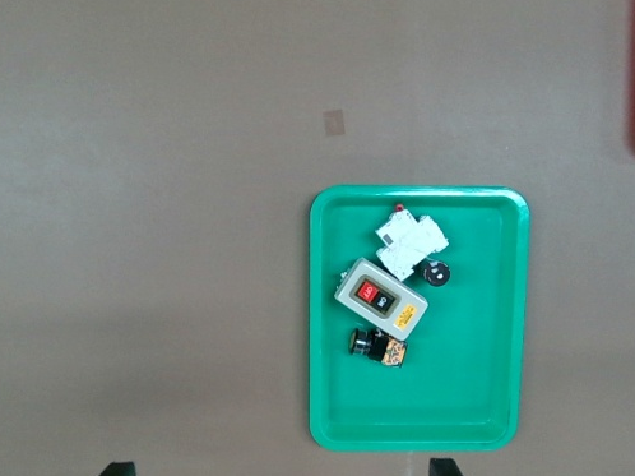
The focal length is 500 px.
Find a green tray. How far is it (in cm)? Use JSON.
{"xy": [453, 398], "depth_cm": 64.1}
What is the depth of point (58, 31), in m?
0.582
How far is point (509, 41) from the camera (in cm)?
58.9
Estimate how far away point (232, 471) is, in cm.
65.5
